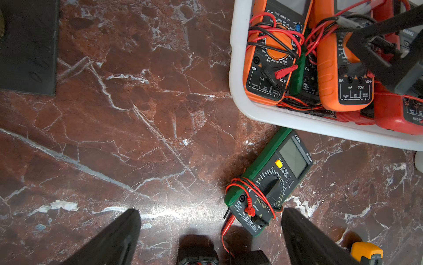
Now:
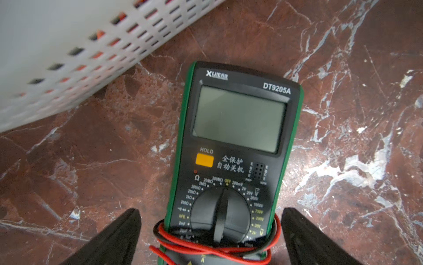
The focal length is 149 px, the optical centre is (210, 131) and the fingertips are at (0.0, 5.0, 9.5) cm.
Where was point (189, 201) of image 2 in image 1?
[265, 175]
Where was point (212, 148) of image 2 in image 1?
[282, 161]
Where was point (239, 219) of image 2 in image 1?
[275, 195]
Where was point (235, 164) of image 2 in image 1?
[285, 172]
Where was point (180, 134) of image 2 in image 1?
[274, 147]
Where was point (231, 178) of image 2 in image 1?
[282, 177]
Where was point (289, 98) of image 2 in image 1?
[309, 163]
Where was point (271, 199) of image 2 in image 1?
[288, 194]
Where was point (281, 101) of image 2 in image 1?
[307, 162]
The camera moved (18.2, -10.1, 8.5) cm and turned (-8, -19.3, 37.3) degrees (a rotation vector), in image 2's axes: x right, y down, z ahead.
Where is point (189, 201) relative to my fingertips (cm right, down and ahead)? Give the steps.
Same point in image 1: (265, 175)
Lens distortion: small
Corrected for the turn = (265, 175) rotated by (8, 19.3, -37.3) degrees = (342, 93)
Shift in x = 342 - 189 = 153 px
Pixels from centre = 342 - 210 = 132 px
Depth = (focal length * move right - pixels from centre * move ahead) / shift = (149 * 18.2 - 132 * 8.5) / 153 = (2711.8 - 1122) / 153 = 1589.8 / 153 = 10.4 cm
Right of the camera ≈ -1.4 cm
Down from the camera ≈ 4.5 cm
From the fingertips = (right, down, depth) - fingertips = (-1.4, 4.5, 10.4) - (0.0, 5.0, 9.5) = (-1.4, -0.5, 0.9) cm
Would the fingertips close on that exact spot? maybe
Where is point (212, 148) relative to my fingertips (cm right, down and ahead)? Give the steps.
Same point in image 1: (282, 161)
Lens distortion: small
Corrected for the turn = (282, 161) rotated by (8, 19.3, -37.3) degrees = (354, 64)
Shift in x = 354 - 212 = 142 px
Pixels from centre = 354 - 210 = 144 px
Depth = (focal length * move right - pixels from centre * move ahead) / shift = (149 * 18.2 - 144 * 8.5) / 142 = (2711.8 - 1224) / 142 = 1487.8 / 142 = 10.5 cm
Right of the camera = (x - centre x) * depth / focal length = (212 - 210) * 10.5 / 149 = 0.1 cm
Down from the camera = (y - centre y) * depth / focal length = (148 - 131) * 10.5 / 149 = 1.2 cm
From the fingertips = (right, down, depth) - fingertips = (0.1, 1.2, 10.5) - (0.0, 5.0, 9.5) = (0.1, -3.8, 1.0) cm
Would the fingertips close on that exact spot? no
